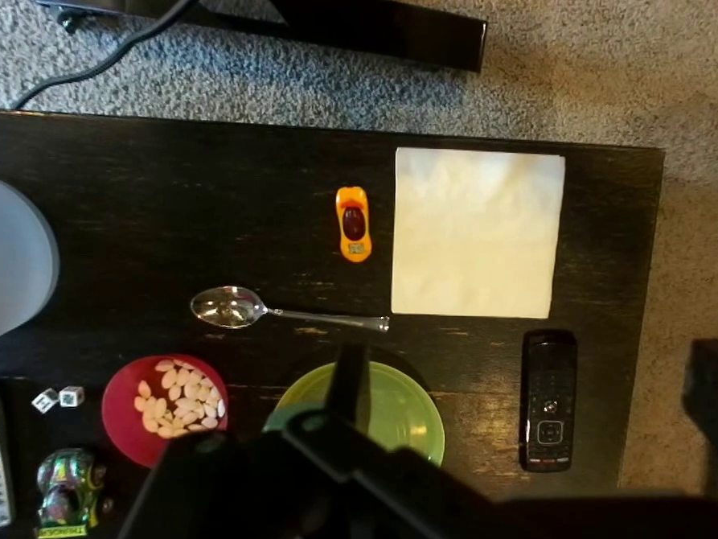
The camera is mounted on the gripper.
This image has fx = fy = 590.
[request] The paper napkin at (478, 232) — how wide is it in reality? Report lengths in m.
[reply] 0.17 m
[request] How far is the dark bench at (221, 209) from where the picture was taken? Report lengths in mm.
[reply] 580 mm
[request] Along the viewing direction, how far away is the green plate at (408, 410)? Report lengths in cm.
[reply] 63 cm
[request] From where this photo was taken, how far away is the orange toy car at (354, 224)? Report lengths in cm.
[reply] 58 cm
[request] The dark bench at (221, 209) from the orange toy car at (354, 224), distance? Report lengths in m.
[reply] 0.13 m
